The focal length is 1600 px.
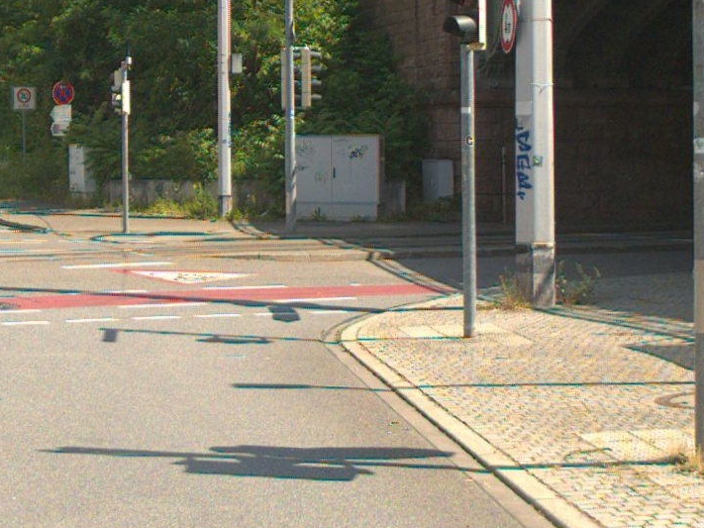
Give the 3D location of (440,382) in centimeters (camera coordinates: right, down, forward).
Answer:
(60, 79, 1141)

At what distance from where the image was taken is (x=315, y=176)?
3463 centimetres

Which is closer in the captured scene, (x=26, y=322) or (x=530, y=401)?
(x=530, y=401)

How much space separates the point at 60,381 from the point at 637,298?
8.03 metres

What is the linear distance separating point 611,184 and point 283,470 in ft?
94.8

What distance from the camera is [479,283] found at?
20615 millimetres

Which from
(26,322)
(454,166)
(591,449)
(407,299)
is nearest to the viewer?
(591,449)

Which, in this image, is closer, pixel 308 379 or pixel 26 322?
pixel 308 379

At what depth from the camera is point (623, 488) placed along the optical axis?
776 centimetres

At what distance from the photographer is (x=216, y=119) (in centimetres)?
3751

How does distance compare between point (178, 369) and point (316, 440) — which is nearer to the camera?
point (316, 440)

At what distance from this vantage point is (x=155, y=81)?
3811 centimetres

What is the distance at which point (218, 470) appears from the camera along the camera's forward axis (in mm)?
8051

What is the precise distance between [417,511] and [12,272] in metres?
13.1

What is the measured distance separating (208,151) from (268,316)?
65.8ft

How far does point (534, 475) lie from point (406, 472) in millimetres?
632

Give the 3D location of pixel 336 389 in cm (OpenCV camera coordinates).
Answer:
(-12, 84, 1129)

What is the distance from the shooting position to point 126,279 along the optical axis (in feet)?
63.8

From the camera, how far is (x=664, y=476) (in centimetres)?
810

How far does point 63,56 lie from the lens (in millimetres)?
39909

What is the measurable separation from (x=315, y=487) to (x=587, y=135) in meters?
28.9

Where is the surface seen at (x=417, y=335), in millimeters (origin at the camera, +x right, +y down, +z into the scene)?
(569, 602, 14545)

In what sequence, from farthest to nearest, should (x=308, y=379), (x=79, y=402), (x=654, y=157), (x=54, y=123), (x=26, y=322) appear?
(x=54, y=123) > (x=654, y=157) > (x=26, y=322) > (x=308, y=379) > (x=79, y=402)
